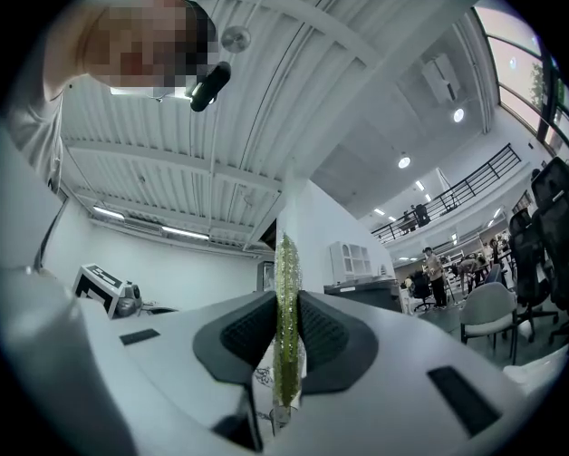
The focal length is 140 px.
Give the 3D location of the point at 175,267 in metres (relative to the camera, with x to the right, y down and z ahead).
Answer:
(-3.149, 1.166, 3.294)

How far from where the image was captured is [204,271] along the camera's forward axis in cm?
363.4

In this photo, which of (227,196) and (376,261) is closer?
(227,196)

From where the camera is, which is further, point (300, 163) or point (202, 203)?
point (202, 203)

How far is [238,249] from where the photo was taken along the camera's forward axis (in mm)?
4180

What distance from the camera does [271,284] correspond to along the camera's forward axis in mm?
2560

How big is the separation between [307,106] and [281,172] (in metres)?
0.956

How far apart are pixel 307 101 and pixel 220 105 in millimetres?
863

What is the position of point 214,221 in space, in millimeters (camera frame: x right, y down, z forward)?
(-1650, -144, 3023)

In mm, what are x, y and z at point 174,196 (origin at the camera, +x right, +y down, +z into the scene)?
(-2208, -625, 2288)

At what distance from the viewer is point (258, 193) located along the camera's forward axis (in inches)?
91.82

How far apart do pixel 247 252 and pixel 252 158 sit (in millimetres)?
3072

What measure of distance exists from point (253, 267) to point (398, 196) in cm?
712.9

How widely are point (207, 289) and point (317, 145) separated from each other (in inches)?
168.50

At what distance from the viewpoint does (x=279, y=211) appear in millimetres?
2361

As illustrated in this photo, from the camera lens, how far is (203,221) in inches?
114.65

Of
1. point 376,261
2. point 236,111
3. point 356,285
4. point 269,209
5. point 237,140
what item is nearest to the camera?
point 356,285

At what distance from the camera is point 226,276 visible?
12.605 feet

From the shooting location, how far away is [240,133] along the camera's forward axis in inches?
53.90

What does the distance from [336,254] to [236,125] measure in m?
2.473

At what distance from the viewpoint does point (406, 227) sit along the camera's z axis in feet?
15.189

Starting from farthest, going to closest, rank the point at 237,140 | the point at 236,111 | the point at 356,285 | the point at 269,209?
1. the point at 269,209
2. the point at 237,140
3. the point at 236,111
4. the point at 356,285

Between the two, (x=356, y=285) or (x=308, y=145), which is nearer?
(x=356, y=285)
